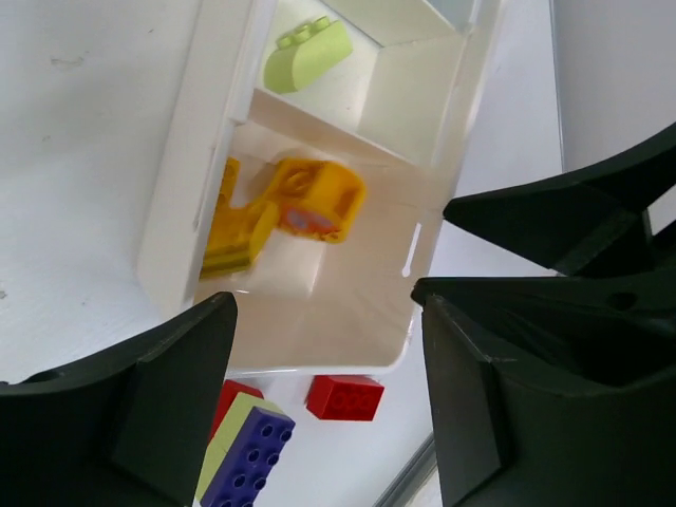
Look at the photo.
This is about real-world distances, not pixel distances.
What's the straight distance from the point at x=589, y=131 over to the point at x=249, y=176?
0.510 m
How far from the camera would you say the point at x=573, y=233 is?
0.206 m
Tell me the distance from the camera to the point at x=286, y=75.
0.227 m
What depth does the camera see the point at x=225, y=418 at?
0.263 m
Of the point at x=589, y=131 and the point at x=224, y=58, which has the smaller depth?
the point at x=224, y=58
